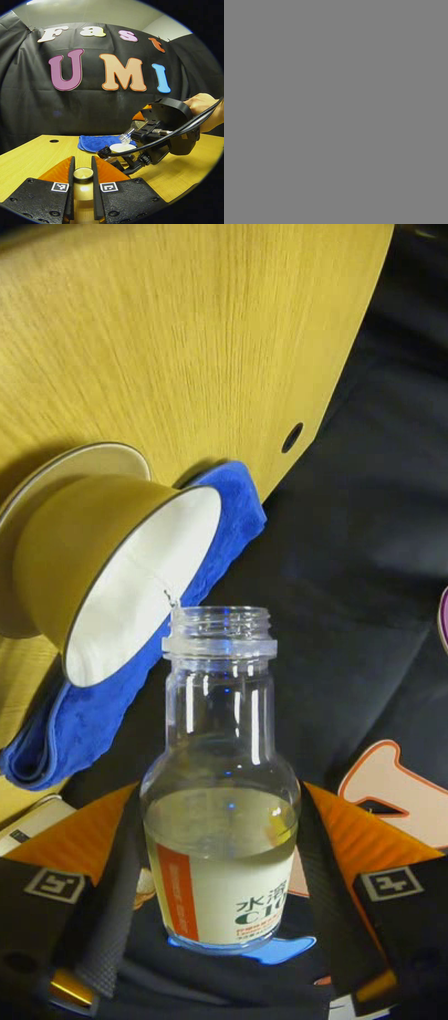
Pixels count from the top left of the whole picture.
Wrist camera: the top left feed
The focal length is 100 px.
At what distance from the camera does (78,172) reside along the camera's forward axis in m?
0.091

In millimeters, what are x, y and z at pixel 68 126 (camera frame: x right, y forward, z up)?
(-276, 593, -108)

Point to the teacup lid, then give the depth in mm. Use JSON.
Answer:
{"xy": [83, 173], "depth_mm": 90}

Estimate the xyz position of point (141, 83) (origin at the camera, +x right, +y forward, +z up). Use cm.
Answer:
(22.8, 69.9, 23.7)

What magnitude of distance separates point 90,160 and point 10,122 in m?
0.573

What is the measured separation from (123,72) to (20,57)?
80.2cm

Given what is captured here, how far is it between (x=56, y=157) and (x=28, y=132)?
0.419 meters

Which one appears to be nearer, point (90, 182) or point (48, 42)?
point (90, 182)

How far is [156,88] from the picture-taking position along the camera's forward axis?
744mm

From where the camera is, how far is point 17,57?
38.2 centimetres

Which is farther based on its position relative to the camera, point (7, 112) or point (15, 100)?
point (15, 100)

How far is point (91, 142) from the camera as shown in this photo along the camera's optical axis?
410mm

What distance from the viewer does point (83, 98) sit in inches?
23.83

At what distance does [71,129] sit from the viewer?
59.8 centimetres

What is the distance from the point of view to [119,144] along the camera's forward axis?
333mm

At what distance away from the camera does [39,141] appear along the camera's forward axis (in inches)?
15.93

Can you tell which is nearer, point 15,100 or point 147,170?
point 147,170

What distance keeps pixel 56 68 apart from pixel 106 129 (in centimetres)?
59.2
